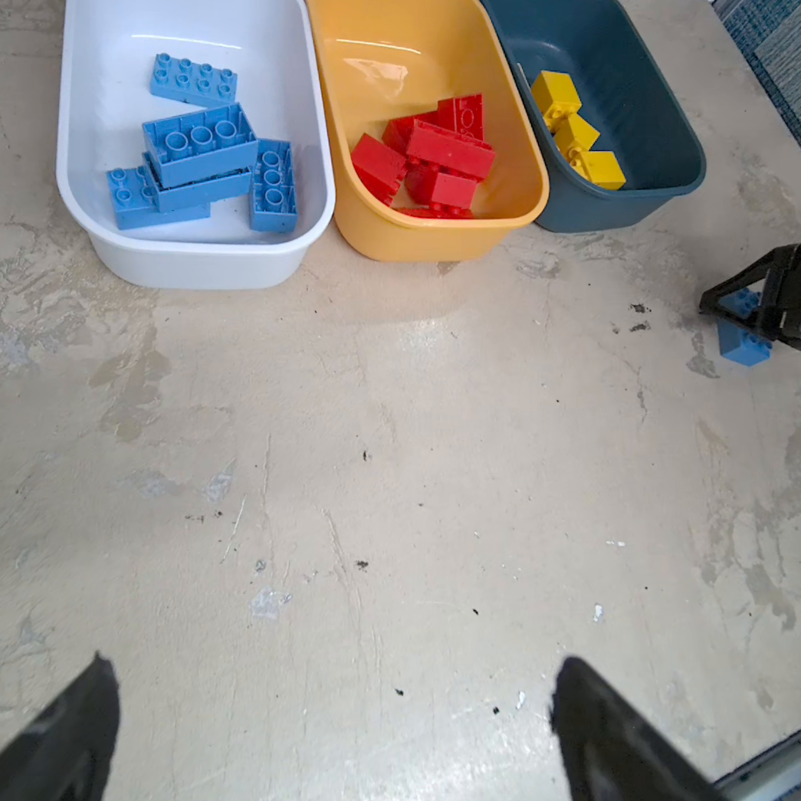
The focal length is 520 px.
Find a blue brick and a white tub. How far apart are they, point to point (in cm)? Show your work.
Blue brick: at (183, 80), depth ≈ 40.1 cm
White tub: at (193, 4), depth ≈ 40.4 cm
Gap in the image plane ≈ 5.9 cm
Depth gap = 40.4 - 40.1 = 0.3 cm
Distance = sqrt(gap in the image plane^2 + depth gap^2) = sqrt(5.9^2 + 0.3^2) = 5.9 cm
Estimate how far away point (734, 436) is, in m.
0.435
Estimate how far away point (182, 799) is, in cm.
26.0
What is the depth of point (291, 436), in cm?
33.9
